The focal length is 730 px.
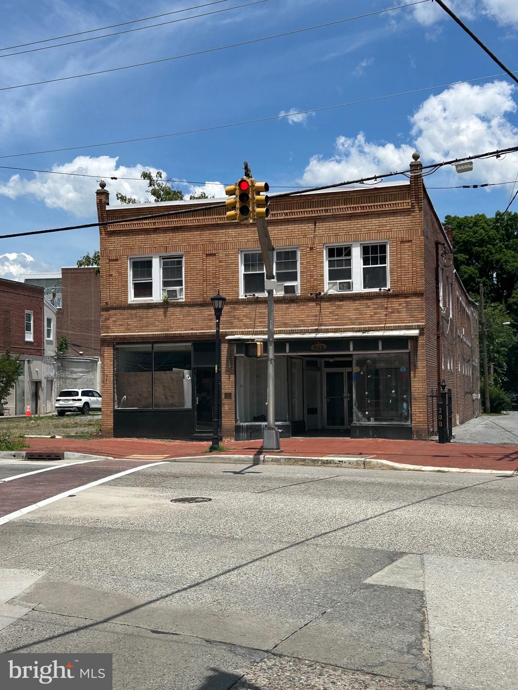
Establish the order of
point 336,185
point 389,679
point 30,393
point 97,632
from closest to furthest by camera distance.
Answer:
point 389,679, point 97,632, point 336,185, point 30,393

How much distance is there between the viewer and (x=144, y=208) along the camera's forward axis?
2406 cm

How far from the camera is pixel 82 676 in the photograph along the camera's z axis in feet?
15.4

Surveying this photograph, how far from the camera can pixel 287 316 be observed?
23.2 metres

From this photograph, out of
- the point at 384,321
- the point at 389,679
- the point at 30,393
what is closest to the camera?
the point at 389,679

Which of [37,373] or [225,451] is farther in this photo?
[37,373]

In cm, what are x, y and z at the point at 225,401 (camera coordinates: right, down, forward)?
(-108, 184, 2355)

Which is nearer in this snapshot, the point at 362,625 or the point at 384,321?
the point at 362,625

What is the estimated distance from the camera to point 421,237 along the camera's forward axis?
21984mm

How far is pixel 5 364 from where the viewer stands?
849 inches

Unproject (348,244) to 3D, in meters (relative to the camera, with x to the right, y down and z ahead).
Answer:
(2.79, -3.16, 22.75)

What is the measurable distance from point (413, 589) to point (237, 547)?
2377mm

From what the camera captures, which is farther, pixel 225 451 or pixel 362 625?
pixel 225 451

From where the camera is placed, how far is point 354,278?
22.6m

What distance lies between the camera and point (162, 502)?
37.5ft

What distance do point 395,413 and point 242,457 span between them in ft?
20.5

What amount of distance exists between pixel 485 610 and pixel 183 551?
11.4ft

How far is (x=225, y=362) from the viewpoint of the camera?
77.3ft

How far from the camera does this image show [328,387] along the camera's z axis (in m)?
26.2

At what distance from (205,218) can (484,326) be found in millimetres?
30692

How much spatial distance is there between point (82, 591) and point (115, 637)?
1.35 meters

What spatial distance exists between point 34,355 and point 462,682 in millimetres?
50599

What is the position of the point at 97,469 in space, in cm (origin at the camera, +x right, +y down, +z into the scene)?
(-346, 267, 1555)
